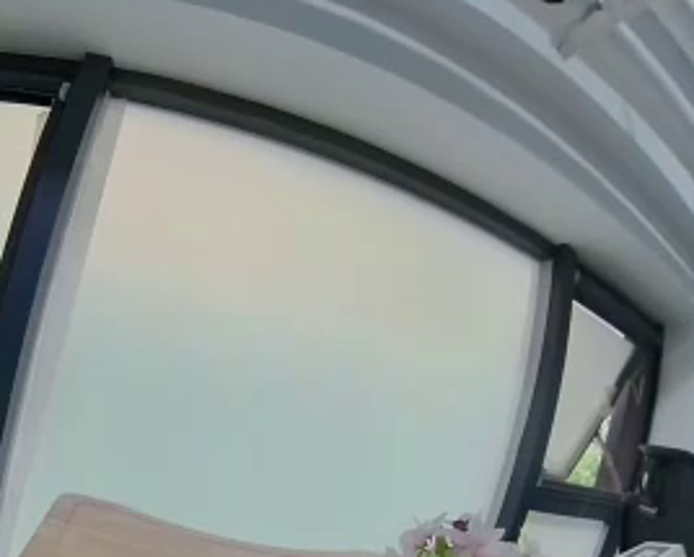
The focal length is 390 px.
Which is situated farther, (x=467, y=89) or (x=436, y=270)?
(x=436, y=270)

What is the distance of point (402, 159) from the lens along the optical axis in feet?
4.26

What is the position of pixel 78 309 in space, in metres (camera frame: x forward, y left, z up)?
(0.832, 0.658, -0.050)

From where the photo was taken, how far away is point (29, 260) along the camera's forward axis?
2.320 ft

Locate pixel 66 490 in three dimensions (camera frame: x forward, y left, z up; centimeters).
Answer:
(71.4, 68.4, -53.4)

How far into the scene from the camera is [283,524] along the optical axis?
97.6 centimetres

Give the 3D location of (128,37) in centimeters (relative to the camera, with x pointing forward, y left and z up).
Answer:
(85.3, 47.1, 63.9)

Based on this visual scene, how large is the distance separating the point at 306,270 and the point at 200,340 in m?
0.36

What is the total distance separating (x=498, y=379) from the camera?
55.68 inches

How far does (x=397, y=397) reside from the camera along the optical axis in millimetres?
1208

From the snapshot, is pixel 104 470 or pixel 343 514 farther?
pixel 343 514

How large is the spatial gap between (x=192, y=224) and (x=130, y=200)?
180mm

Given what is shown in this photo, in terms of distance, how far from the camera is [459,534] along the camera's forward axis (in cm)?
46.9

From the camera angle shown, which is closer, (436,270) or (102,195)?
(102,195)

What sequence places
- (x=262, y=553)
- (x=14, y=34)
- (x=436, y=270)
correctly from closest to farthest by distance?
(x=262, y=553) → (x=14, y=34) → (x=436, y=270)

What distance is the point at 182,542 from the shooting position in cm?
48.6

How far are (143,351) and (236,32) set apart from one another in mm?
802

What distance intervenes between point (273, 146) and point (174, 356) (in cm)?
67.3

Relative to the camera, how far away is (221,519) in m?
0.90

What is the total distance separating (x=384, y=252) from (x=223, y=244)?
0.49 metres

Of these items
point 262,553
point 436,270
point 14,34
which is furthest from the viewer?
point 436,270

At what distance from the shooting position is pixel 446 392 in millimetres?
1298

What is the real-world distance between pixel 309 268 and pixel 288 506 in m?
0.68
